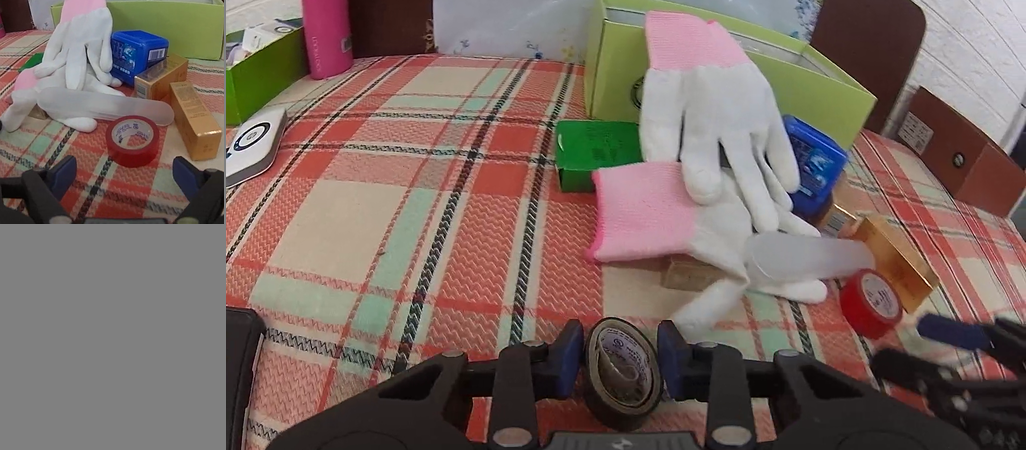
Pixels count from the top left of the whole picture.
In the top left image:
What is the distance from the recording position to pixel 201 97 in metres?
0.243

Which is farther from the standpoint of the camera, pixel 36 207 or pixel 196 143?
pixel 196 143

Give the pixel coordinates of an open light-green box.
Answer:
[167,19]

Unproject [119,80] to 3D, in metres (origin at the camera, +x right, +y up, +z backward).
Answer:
(0.009, 0.039, -0.269)

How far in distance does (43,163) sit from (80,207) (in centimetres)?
5.8

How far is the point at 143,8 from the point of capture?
283 millimetres

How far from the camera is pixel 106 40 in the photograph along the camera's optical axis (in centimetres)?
25.5

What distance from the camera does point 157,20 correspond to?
0.946 feet

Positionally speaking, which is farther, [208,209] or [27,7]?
[27,7]

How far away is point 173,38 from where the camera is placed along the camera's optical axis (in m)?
0.299

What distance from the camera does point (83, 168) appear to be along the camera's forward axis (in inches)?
7.18

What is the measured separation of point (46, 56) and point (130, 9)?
13.8 centimetres

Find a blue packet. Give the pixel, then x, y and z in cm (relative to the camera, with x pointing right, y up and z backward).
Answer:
(138, 51), at (2.8, 6.6, -23.2)

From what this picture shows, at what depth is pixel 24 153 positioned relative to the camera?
7.88 inches

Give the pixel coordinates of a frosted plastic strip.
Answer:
(105, 107)

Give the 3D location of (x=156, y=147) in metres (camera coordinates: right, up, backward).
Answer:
(0.037, -0.030, -0.176)

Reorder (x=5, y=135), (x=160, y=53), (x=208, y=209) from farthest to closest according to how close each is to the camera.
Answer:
(x=160, y=53) > (x=5, y=135) > (x=208, y=209)

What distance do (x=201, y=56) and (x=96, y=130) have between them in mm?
202

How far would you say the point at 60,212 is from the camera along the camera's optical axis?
0.063 metres

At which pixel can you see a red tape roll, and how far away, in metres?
(132, 141), 0.194 metres

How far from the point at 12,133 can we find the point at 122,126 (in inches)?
4.95
